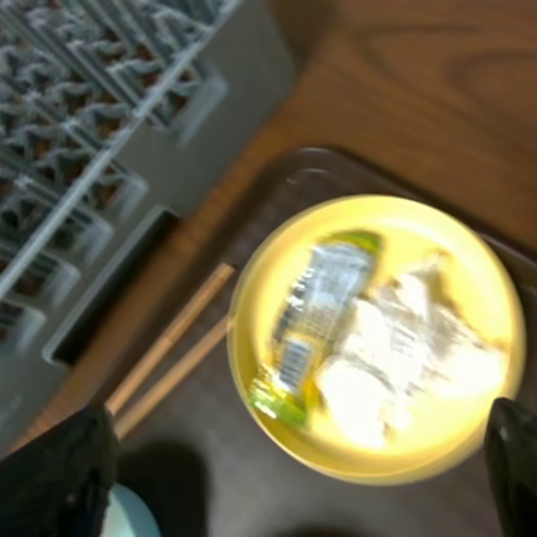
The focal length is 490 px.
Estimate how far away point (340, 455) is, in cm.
30.5
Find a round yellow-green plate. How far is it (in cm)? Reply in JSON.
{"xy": [419, 231], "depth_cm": 32.9}
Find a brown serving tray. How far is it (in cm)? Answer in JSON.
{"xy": [237, 491], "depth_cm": 32.4}
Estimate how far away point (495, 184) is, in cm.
34.0
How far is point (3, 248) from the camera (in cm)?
43.6
